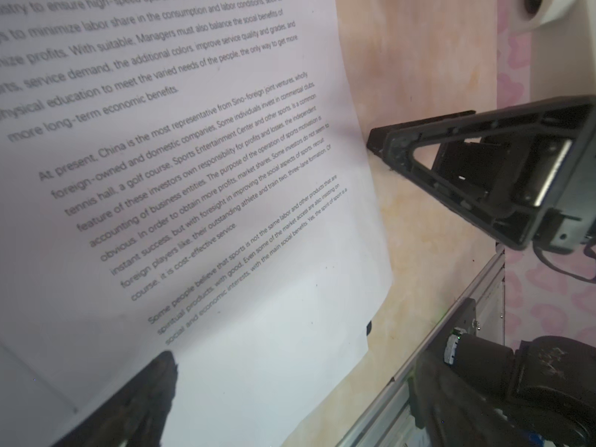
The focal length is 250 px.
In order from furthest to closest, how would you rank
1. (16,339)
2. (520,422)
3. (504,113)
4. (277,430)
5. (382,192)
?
(520,422), (382,192), (277,430), (504,113), (16,339)

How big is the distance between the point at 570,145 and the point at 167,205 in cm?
17.4

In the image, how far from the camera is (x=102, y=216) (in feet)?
0.308

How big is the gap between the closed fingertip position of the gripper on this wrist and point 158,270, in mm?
68

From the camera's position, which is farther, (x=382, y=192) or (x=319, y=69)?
(x=382, y=192)

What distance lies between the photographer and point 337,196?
18.0cm

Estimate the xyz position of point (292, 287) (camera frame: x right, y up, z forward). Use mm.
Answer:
(-4, -38, 158)

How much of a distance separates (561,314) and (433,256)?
0.419 m

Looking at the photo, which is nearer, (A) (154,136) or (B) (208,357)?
(A) (154,136)

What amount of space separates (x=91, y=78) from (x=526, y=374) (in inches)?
15.49

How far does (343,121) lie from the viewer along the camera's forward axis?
18.1cm

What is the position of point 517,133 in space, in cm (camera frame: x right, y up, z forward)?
(10.3, 4.0, 12.0)

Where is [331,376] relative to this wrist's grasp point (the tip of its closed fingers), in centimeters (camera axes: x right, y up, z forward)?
(2.8, -5.8, 9.7)

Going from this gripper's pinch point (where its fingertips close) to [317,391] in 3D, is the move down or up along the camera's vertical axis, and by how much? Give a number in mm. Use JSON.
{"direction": "down", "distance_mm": 63}

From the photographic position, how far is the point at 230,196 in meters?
0.128

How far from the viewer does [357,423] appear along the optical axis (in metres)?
0.220

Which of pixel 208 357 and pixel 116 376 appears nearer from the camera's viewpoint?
pixel 116 376

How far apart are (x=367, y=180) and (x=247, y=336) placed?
14.2 centimetres

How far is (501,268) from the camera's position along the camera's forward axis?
0.533 meters

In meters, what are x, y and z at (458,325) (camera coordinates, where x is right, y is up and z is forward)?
(0.219, -0.130, 0.345)

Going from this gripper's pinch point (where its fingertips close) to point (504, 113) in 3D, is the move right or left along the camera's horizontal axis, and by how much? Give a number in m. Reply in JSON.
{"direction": "right", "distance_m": 0.096}

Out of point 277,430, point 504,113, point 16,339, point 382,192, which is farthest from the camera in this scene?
point 382,192

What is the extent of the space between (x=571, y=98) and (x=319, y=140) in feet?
0.380

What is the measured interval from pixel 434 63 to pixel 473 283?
31.8cm

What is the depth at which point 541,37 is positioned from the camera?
145mm

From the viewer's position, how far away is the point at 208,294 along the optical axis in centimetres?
12.3

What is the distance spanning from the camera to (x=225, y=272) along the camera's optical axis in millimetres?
128
